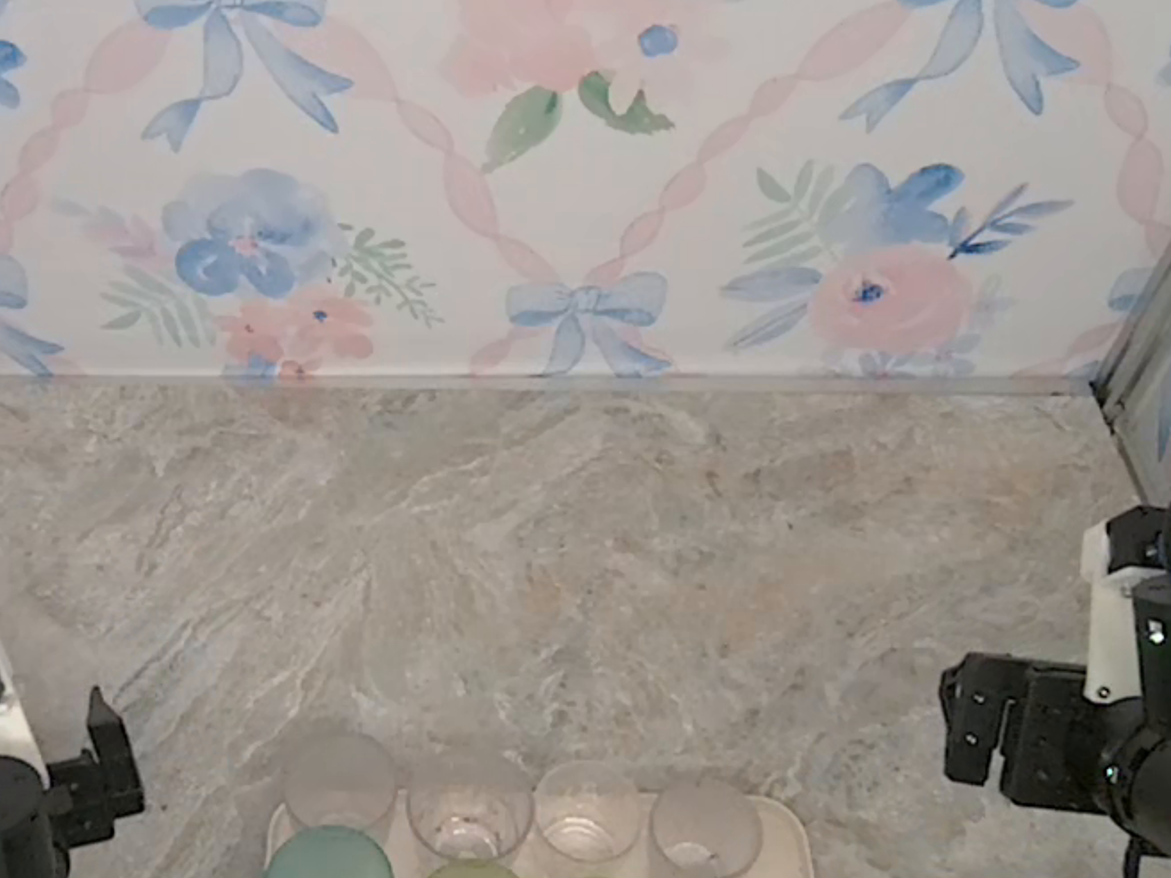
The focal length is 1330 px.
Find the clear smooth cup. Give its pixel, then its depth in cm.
(479, 805), 90.9 cm
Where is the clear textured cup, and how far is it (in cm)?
(348, 786), 94.7 cm
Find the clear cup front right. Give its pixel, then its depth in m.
(798, 727), 1.021 m
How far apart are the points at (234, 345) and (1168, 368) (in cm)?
86.6
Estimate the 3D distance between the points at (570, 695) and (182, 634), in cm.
31.2
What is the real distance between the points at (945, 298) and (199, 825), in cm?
81.7
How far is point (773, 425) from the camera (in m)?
1.23
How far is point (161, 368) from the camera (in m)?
1.28
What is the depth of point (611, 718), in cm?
102.3
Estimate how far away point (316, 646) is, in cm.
106.4
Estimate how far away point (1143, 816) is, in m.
0.57
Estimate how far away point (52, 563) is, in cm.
111.7
